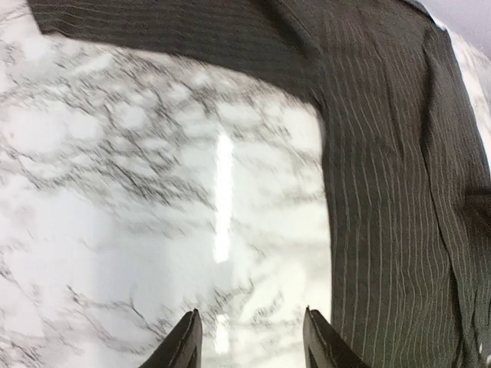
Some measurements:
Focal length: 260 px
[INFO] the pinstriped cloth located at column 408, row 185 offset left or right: Right: 17.1 centimetres
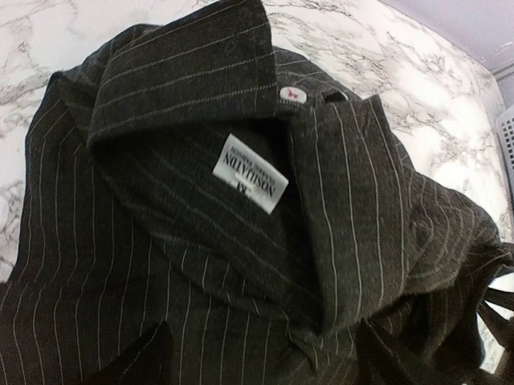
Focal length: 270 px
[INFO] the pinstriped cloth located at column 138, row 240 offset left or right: Left: 6.7 centimetres
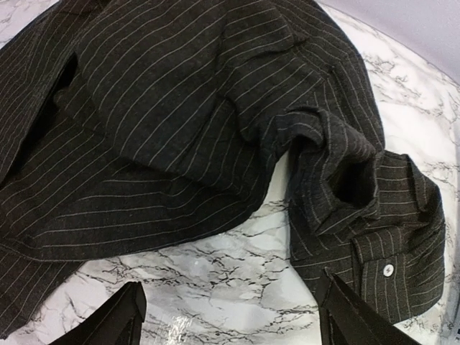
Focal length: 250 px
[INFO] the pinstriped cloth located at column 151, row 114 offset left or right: Left: 5.0 centimetres
